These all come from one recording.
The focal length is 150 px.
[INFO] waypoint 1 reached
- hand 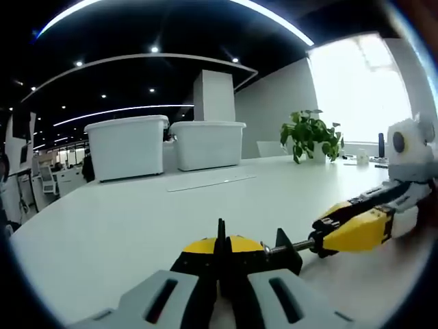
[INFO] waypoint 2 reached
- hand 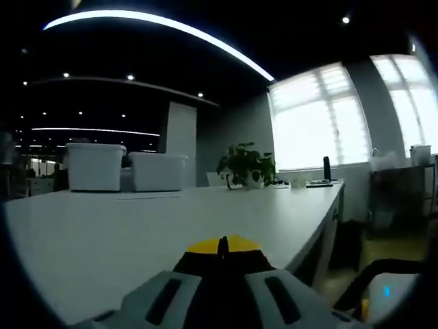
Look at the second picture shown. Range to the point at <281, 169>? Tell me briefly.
Depth: 246.8 cm.
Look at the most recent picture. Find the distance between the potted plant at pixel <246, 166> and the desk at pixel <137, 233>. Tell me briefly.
Estimated: 80.7 cm.
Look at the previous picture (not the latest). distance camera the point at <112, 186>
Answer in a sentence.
I'd estimate 42.7 cm.
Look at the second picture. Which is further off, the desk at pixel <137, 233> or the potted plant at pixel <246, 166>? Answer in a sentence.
The potted plant is further away.
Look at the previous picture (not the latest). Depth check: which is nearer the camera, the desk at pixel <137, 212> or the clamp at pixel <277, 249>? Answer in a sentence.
Pretty sure it's the clamp.
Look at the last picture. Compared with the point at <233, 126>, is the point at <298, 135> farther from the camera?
nope
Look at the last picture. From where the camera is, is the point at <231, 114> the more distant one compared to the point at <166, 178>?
yep
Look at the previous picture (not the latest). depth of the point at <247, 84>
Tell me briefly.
378.2 cm.
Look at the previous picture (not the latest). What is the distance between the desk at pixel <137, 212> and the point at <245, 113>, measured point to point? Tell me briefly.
Close to 430.7 cm.
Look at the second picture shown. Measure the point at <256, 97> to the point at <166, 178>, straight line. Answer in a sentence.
The distance is about 281.9 cm.
